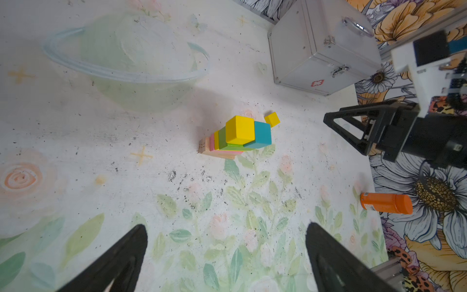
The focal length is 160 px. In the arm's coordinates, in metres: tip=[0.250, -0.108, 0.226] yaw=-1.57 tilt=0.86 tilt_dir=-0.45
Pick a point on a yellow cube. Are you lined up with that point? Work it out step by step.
Yellow cube: pixel (238, 129)
Spot straight below the gripper: (167, 207)
Error right in the picture ≈ 0.060 m
Error up in the picture ≈ 0.097 m
Picture right, in the arm's axes = (cos(yaw), sin(yaw)) = (cos(-1.57), sin(-1.57)) = (0.001, -1.000)
Picture up, in the arm's axes = (-sin(yaw), cos(yaw)) = (1.000, 0.001)
Move = error right * picture right + error up * picture up = 0.060 * (0.001, -1.000) + 0.097 * (1.000, 0.001) = (0.097, -0.060) m
New position = tip + move = (0.250, -0.108) + (0.097, -0.060) = (0.347, -0.168) m
Length of the move = sqrt(0.097^2 + (-0.060)^2) = 0.114 m
Lined up (within 0.02 m)? 0.114 >= 0.02, so no
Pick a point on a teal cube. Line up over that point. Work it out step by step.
Teal cube: pixel (262, 134)
Spot straight below the gripper: (167, 207)
Error right in the picture ≈ 0.098 m
Error up in the picture ≈ 0.096 m
Picture right, in the arm's axes = (cos(yaw), sin(yaw)) = (cos(-1.57), sin(-1.57)) = (0.001, -1.000)
Picture up, in the arm's axes = (-sin(yaw), cos(yaw)) = (1.000, 0.001)
Move = error right * picture right + error up * picture up = 0.098 * (0.001, -1.000) + 0.096 * (1.000, 0.001) = (0.096, -0.098) m
New position = tip + move = (0.250, -0.108) + (0.096, -0.098) = (0.346, -0.206) m
Length of the move = sqrt(0.096^2 + (-0.098)^2) = 0.137 m
Lined up already (within 0.02 m)? 0.137 >= 0.02, so no
